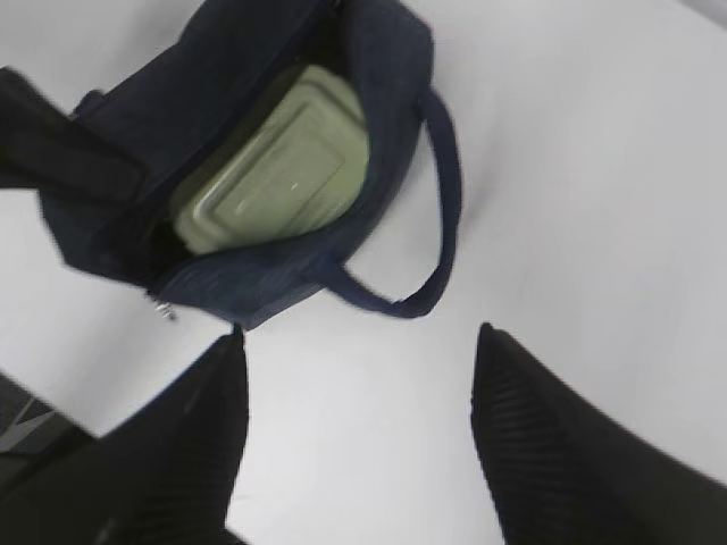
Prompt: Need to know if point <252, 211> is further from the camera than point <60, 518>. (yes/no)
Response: Yes

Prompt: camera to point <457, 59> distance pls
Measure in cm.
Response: About 47.6cm

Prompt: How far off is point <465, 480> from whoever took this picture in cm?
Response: About 42.4cm

